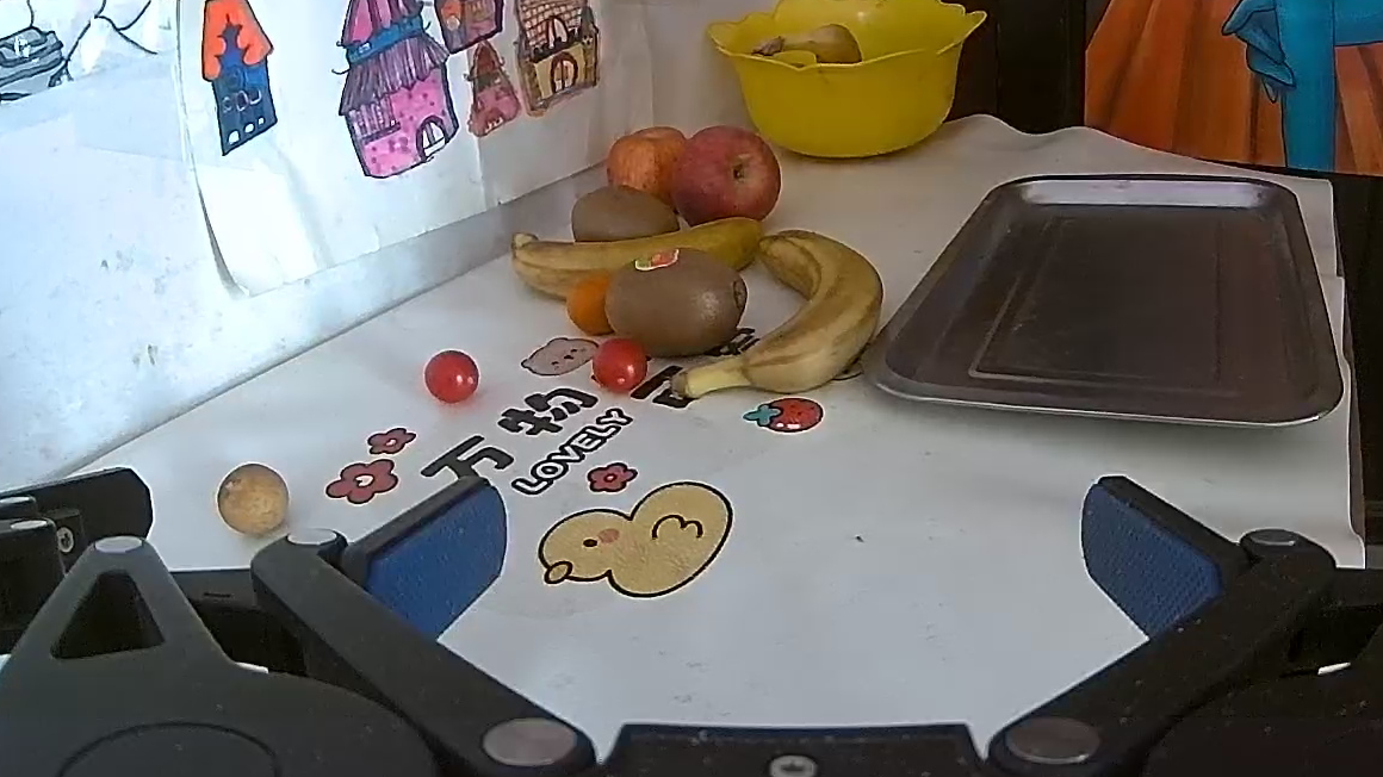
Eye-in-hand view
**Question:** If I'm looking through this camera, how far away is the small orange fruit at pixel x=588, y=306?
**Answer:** Roughly 0.453 metres.

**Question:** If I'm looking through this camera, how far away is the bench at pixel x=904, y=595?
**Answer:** Roughly 0.272 metres.

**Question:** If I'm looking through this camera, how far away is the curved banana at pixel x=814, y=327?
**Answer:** Roughly 0.393 metres.

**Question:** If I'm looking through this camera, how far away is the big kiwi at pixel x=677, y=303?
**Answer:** Roughly 0.407 metres.

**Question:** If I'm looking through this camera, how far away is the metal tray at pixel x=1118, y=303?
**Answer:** Roughly 0.446 metres.

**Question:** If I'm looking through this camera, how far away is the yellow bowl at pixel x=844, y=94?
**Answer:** Roughly 0.657 metres.

